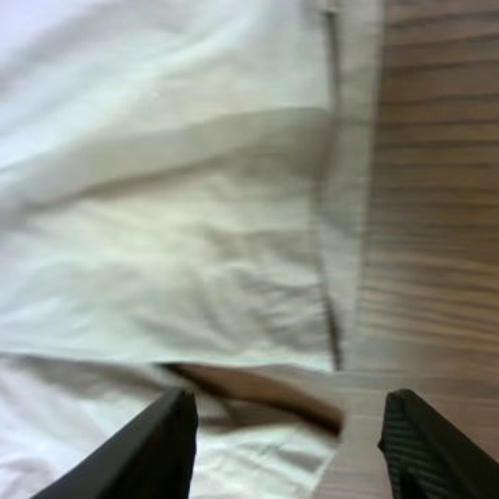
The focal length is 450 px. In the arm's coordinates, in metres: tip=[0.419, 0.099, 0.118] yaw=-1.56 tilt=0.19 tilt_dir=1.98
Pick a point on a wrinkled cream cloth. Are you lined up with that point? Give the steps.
Wrinkled cream cloth: at (108, 173)
Going straight down, the gripper lands at: (338, 194)
Error right in the picture ≈ -0.113 m
Error up in the picture ≈ 0.001 m
Picture right, in the arm's axes = (cos(yaw), sin(yaw)) = (cos(-1.56), sin(-1.56)) = (0.011, -1.000)
Picture up, in the arm's axes = (-sin(yaw), cos(yaw)) = (1.000, 0.011)
Move = error right × picture right + error up × picture up = -0.113 × (0.011, -1.000) + 0.001 × (1.000, 0.011) = (0.000, 0.113) m
Target = tip + move = (0.419, 0.099) + (0.000, 0.113) = (0.419, 0.212) m
Distance to move = √(0.000² + 0.113²) = 0.113 m
Lined up (within 0.02 m)? 0.113 ≥ 0.02, so no
